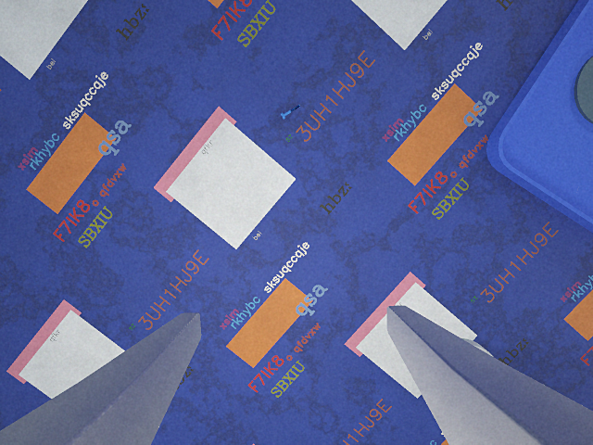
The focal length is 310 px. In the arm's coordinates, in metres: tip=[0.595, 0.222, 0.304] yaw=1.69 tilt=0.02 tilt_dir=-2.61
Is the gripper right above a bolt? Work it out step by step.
Bolt: pixel (289, 111)
Spot straight below the gripper: (293, 231)
Error right in the picture ~ 0.000 m
Error up in the picture ~ 0.141 m
Picture right, in the arm's axes = (cos(yaw), sin(yaw)) = (cos(1.69), sin(1.69)) = (-0.119, 0.993)
Picture up, in the arm's axes = (-sin(yaw), cos(yaw)) = (-0.993, -0.119)
Move = error right * picture right + error up * picture up = 0.000 * (-0.119, 0.993) + 0.141 * (-0.993, -0.119) = (-0.140, -0.017) m
Goal = tip + move = (0.595, 0.222) + (-0.140, -0.017) = (0.455, 0.205) m
Length of the move = sqrt((-0.140)**2 + (-0.017)**2) = 0.141 m
Lined up (within 0.02 m)? 0.141 >= 0.02, so no
